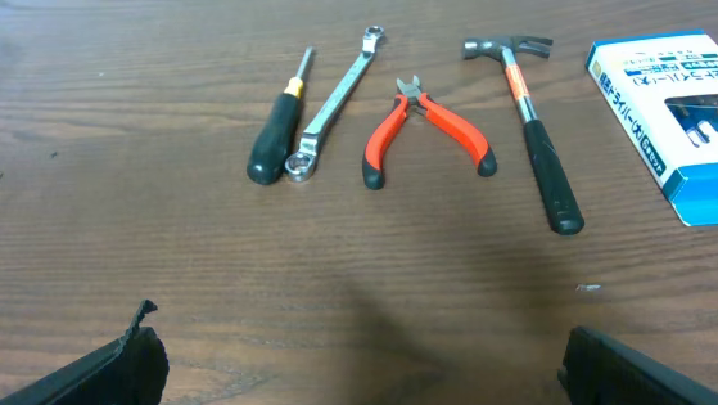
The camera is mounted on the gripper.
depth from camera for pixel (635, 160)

25.5 cm.

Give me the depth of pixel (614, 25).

33.8 cm.

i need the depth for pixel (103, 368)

7.4 cm.

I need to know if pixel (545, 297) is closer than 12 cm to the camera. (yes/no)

No.

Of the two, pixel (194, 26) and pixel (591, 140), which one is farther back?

Pixel (194, 26).

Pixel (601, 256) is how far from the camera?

21.9 cm.

